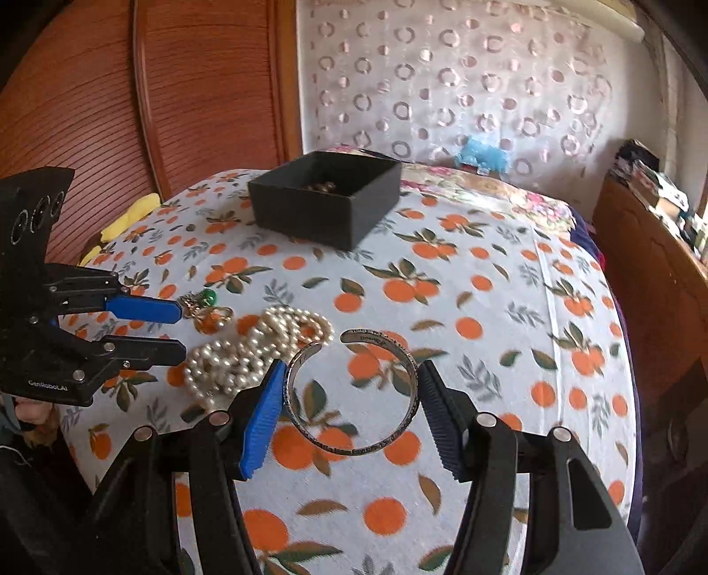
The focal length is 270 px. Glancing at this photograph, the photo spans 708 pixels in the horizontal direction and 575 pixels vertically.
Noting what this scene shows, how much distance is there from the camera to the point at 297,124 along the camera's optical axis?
1.972m

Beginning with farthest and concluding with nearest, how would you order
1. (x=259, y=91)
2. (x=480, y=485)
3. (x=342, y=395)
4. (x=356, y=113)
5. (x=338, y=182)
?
(x=356, y=113) → (x=259, y=91) → (x=338, y=182) → (x=342, y=395) → (x=480, y=485)

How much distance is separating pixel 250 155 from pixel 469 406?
1328mm

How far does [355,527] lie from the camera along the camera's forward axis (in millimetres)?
99

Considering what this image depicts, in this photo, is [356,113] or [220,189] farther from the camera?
[356,113]

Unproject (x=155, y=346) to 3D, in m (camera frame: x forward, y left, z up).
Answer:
(0.124, 0.113, -0.027)

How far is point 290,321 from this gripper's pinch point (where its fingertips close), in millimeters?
73

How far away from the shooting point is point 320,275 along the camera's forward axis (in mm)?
231

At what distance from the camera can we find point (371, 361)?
0.172m

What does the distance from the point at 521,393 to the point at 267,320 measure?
17.5cm

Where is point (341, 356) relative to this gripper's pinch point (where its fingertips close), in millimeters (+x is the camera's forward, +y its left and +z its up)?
(45, 9, -1)

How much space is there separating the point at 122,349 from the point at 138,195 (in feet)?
3.042

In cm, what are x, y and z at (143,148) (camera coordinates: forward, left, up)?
(61.5, 71.5, 51.4)

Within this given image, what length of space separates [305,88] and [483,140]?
1.493 metres

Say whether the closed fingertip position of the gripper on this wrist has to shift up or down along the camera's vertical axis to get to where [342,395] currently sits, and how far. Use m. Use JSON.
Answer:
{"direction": "down", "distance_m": 0.021}

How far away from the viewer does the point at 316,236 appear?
259 millimetres

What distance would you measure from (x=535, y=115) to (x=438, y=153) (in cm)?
82.5

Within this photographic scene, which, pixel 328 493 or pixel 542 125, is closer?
pixel 328 493

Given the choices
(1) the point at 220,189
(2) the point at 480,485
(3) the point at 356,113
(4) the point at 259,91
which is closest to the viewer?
(2) the point at 480,485

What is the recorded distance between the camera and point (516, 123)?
1339 mm

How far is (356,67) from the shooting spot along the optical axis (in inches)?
59.33

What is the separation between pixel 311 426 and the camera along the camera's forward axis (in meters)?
0.141

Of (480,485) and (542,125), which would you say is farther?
(542,125)

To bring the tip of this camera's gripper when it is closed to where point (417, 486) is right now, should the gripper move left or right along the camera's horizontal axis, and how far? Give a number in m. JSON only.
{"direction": "right", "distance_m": 0.032}

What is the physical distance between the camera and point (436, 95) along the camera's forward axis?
1.467 metres

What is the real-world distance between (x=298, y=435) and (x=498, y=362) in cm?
13.8

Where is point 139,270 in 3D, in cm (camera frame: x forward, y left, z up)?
(24.8, 25.3, 3.3)
